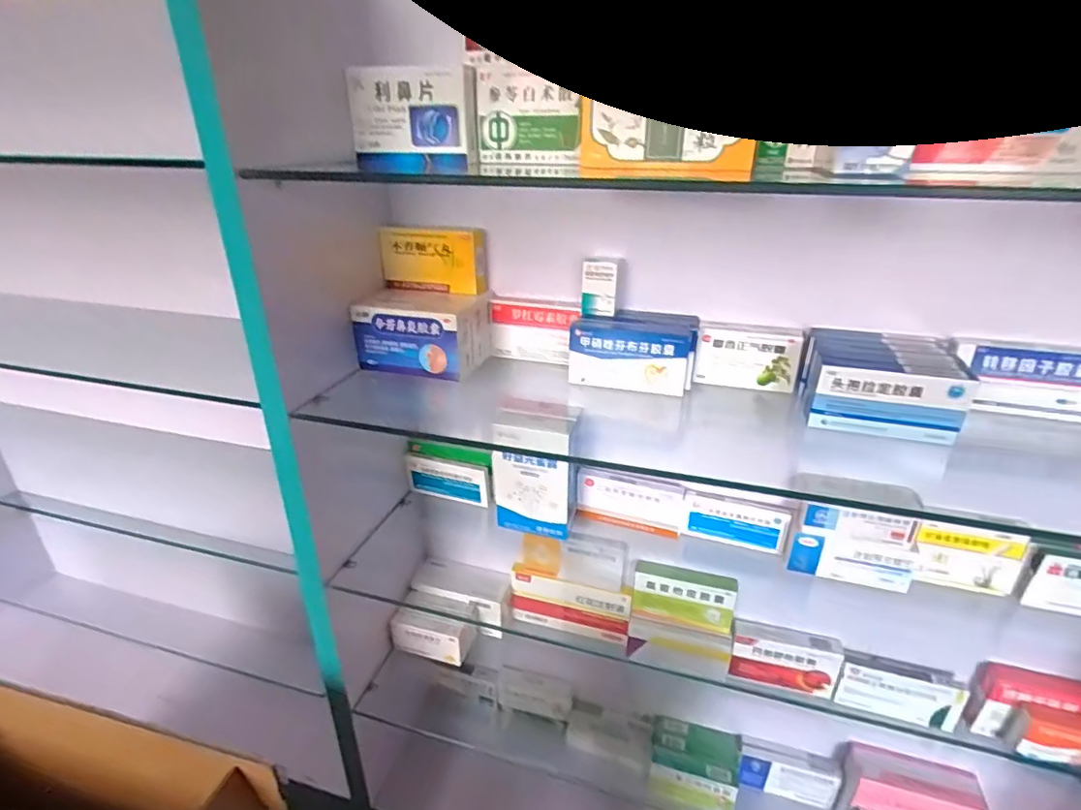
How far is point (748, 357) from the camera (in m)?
0.61
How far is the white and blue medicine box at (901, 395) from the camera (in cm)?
51.8
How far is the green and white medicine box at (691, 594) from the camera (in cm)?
79.5
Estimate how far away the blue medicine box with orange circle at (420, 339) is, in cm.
67.9
